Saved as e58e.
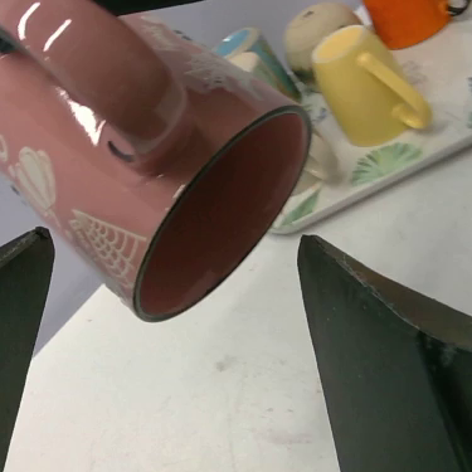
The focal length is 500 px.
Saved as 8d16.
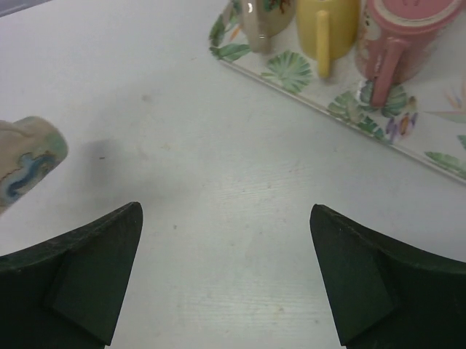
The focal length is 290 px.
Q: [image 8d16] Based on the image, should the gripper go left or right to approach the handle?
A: Right
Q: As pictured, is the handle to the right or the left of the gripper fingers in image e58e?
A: Right
